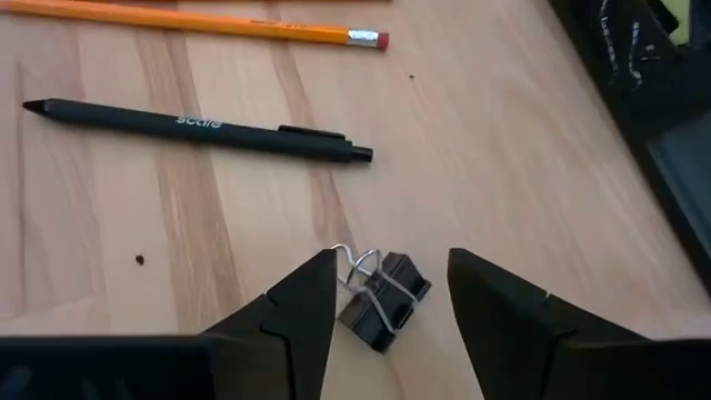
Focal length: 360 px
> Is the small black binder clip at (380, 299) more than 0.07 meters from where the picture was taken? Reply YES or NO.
YES
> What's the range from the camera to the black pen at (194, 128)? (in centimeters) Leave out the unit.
14.9
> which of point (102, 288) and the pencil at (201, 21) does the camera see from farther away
pencil at (201, 21)
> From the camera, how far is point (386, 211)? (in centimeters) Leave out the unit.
15.4
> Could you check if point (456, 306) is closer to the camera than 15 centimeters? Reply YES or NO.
YES
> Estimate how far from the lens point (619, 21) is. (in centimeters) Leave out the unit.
16.9
